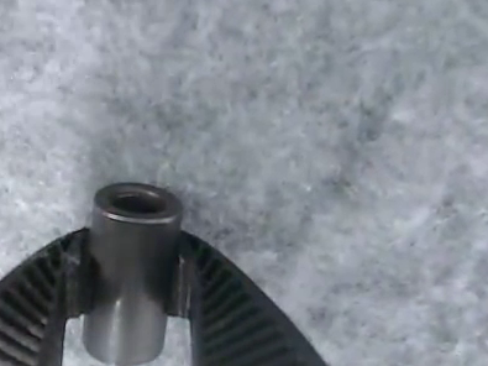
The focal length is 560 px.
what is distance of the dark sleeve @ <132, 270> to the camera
10.7 cm.
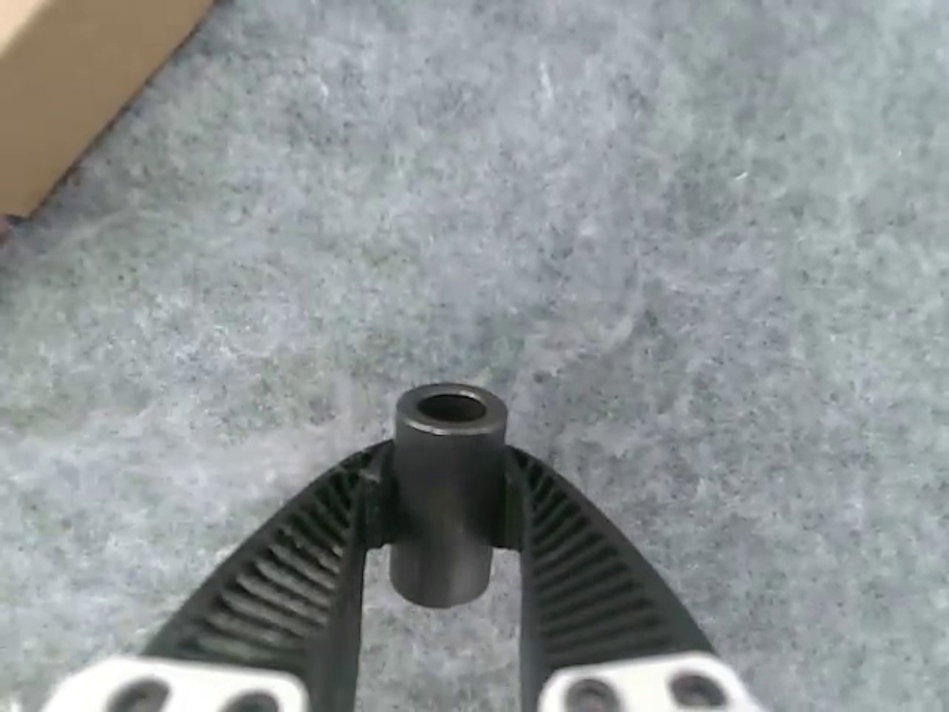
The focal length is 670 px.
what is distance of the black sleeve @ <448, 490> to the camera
11.3 cm.
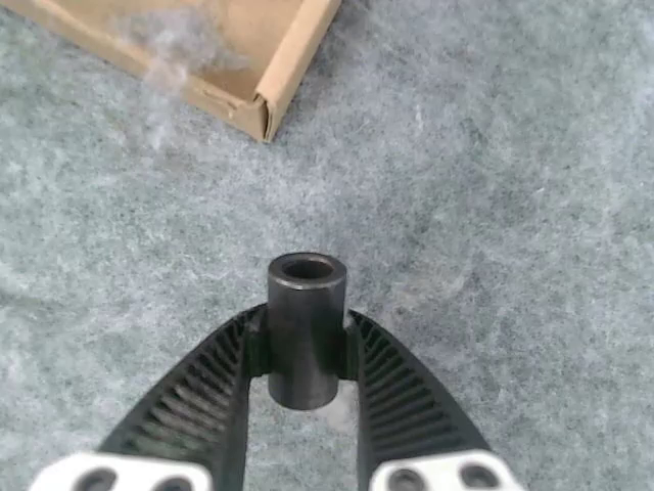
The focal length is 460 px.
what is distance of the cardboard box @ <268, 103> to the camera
11.3 cm.
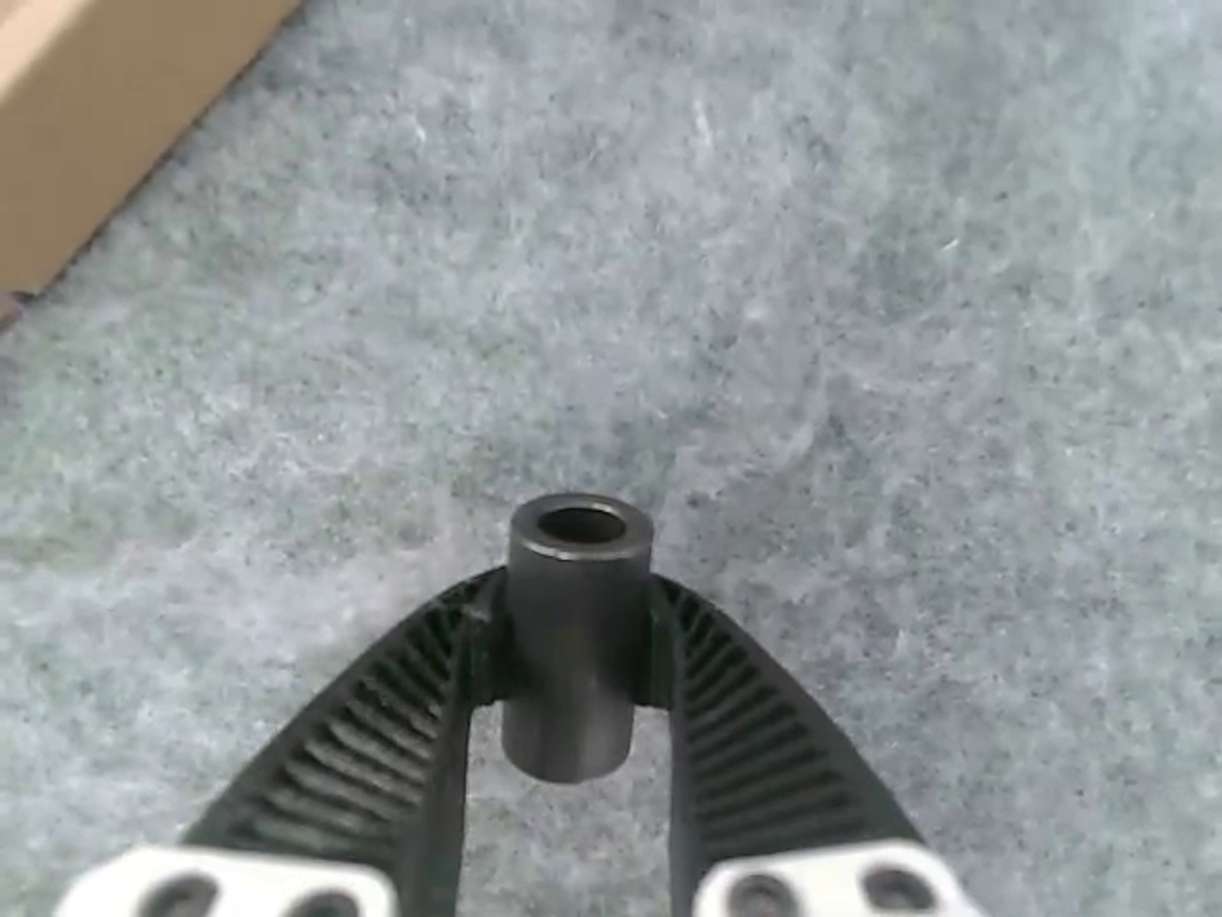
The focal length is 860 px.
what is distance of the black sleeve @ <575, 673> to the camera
11.5 cm.
